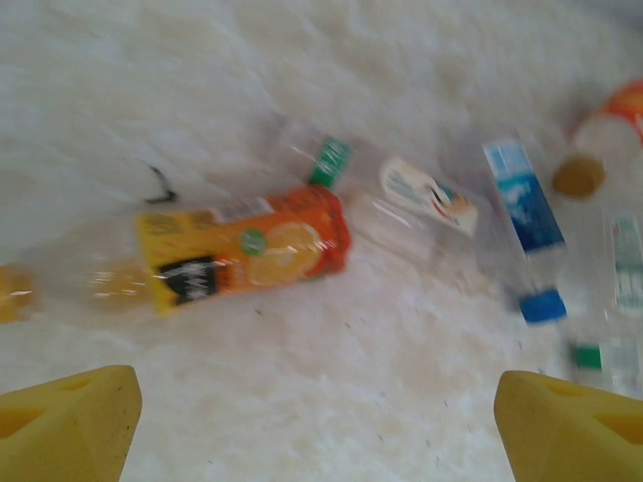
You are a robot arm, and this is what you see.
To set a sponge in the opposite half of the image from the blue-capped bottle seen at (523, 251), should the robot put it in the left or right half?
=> left
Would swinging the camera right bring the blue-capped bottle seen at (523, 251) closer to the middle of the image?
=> yes
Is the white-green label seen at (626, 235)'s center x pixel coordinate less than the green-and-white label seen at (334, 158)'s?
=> no
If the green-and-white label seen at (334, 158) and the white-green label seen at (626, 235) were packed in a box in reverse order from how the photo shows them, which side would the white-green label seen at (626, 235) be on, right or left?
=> left
